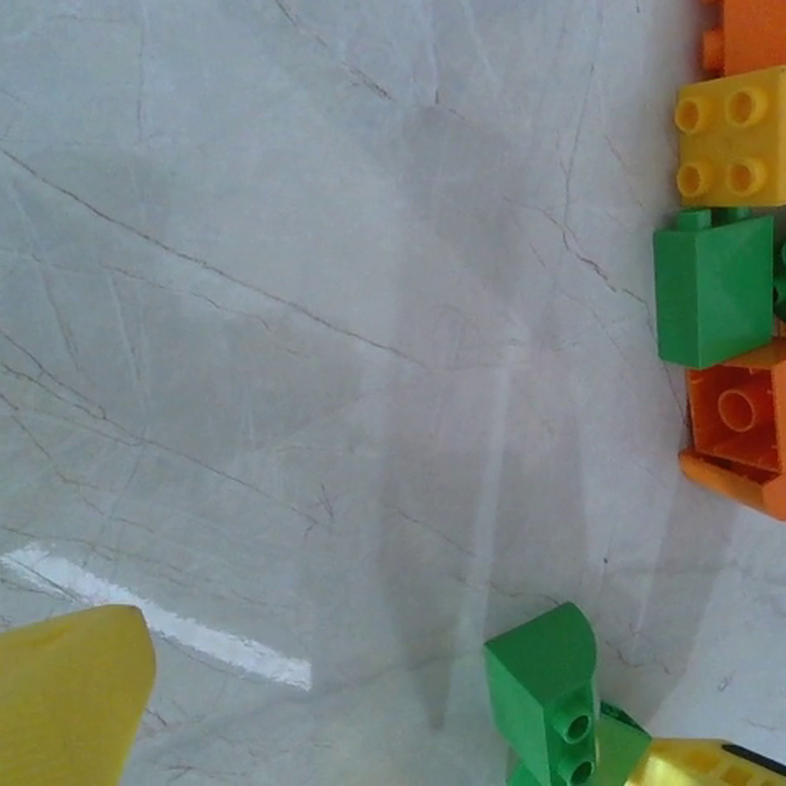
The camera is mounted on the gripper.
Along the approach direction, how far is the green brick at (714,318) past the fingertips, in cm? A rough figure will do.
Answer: 10 cm in the pointing direction.
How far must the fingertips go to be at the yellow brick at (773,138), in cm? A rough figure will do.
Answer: My estimate: 13 cm.
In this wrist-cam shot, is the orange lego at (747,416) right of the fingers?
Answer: yes
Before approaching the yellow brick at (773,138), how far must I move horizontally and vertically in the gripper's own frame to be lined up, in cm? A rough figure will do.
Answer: Go 7 cm to the right and 6 cm up.
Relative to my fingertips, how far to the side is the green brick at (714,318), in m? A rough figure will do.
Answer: About 0.07 m to the right.
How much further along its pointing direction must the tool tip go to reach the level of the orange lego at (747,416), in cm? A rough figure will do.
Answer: Looks like 10 cm.
